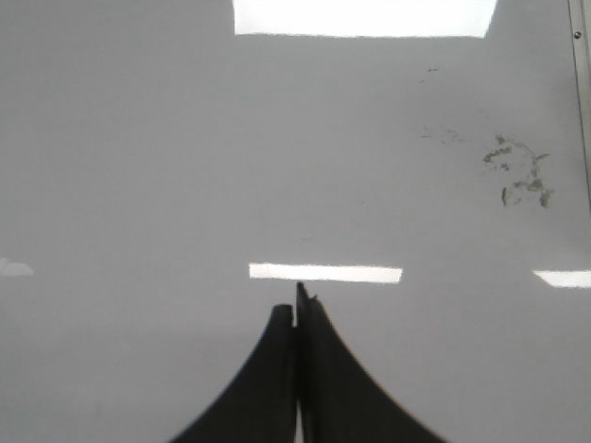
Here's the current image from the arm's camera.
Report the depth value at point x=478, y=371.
31.6 cm
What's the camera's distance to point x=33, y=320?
33.8 cm
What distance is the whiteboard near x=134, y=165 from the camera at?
34.8 cm
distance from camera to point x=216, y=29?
36.3 cm
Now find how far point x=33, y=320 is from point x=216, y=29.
25.6 cm
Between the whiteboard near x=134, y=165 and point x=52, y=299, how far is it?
11.3 cm
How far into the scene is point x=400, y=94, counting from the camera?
35.5 cm
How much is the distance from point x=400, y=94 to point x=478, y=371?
20.7 cm
